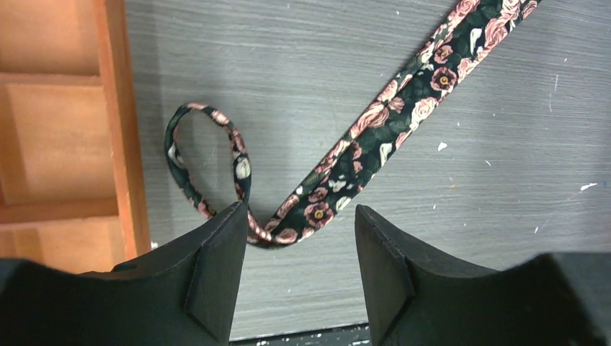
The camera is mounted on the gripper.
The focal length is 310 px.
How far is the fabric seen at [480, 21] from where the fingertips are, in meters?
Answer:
0.255 m.
